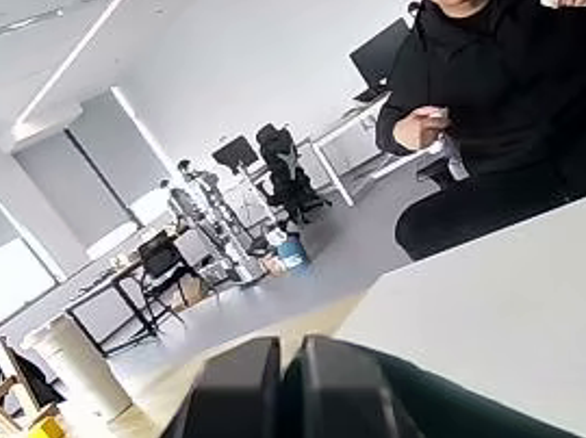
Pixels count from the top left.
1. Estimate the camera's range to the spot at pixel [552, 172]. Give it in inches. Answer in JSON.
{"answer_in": 59.7}
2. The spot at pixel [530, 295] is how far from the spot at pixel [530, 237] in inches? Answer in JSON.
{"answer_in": 5.4}
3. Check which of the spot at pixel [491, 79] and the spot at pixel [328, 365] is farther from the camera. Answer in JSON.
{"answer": "spot at pixel [491, 79]"}
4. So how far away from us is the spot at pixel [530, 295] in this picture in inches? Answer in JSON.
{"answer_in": 23.5}
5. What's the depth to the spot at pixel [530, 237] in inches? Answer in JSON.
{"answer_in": 28.3}
